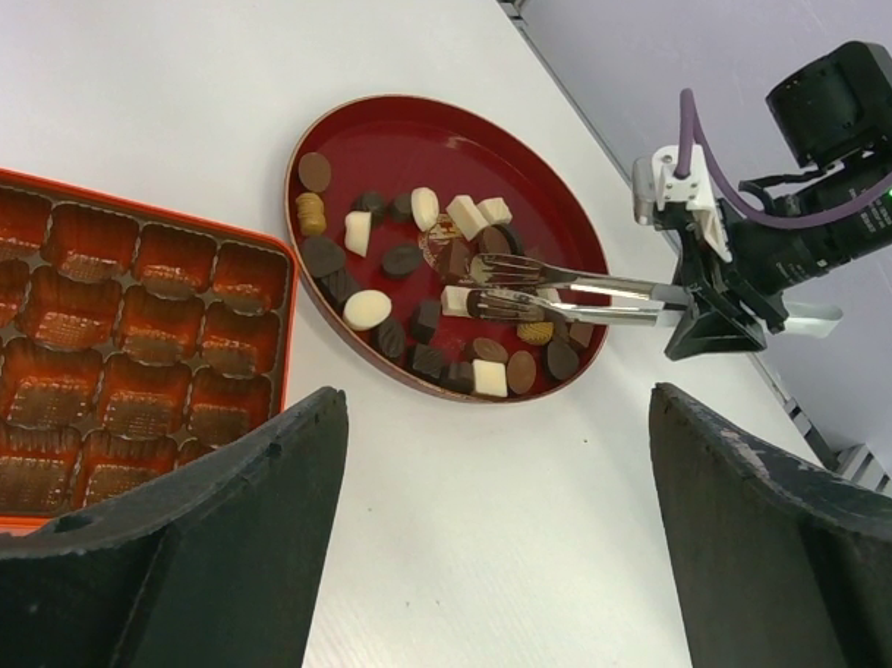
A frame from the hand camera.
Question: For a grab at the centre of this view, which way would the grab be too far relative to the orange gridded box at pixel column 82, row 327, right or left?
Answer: Right

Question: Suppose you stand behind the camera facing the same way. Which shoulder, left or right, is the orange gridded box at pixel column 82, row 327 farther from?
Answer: Right

